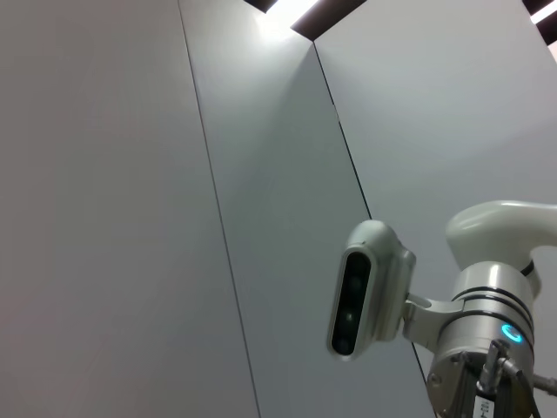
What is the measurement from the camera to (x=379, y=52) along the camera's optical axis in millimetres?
1048

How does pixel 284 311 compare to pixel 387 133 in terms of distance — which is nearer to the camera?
pixel 284 311

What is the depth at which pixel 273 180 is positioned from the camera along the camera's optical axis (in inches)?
32.44

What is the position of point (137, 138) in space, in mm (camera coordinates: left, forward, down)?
(166, 656, -91)

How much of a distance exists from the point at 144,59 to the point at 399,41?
0.53m

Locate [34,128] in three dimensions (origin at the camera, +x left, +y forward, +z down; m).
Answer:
(0.248, 0.556, -0.086)

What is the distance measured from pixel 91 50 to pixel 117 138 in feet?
0.41

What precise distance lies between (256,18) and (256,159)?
1.157 feet

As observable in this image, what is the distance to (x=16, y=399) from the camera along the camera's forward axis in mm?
433

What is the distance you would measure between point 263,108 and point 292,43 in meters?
0.26

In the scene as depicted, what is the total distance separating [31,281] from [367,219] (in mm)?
641

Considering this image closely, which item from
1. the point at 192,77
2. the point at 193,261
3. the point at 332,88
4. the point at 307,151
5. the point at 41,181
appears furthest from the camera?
the point at 332,88

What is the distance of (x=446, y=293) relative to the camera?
0.88 m

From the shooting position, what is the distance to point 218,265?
0.66m

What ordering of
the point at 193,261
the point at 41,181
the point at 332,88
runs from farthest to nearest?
the point at 332,88 > the point at 193,261 > the point at 41,181

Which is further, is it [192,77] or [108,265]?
[192,77]

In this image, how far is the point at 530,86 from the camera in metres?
0.85

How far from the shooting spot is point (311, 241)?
2.704 feet

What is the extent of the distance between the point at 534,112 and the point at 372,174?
0.958 ft

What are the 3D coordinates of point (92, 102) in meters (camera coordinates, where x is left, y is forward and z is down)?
(0.212, 0.628, -0.128)

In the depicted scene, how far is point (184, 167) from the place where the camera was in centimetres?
69.3

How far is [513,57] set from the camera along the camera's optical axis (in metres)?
0.88

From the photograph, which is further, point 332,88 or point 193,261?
point 332,88
